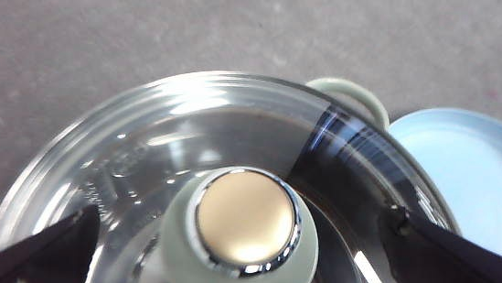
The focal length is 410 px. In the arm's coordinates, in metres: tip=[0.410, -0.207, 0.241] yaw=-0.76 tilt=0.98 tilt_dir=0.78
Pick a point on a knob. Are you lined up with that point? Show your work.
Knob: at (242, 243)
Where the gripper would land, going straight down: (237, 253)
Gap right in the picture ≈ 0.002 m
Gap up in the picture ≈ 0.003 m
Picture right, in the arm's axes = (cos(yaw), sin(yaw)) = (cos(-0.76), sin(-0.76)) = (0.725, -0.689)
Picture up, in the arm's axes = (-sin(yaw), cos(yaw)) = (0.689, 0.725)
Move = gap right × picture right + gap up × picture up = 0.002 × (0.725, -0.689) + 0.003 × (0.689, 0.725) = (0.004, 0.001) m
Goal = tip + move = (0.410, -0.207) + (0.004, 0.001) = (0.414, -0.206) m
Length of the move = √(0.004² + 0.001²) = 0.004 m
Lined up (within 0.02 m)? 0.004 < 0.02, so yes
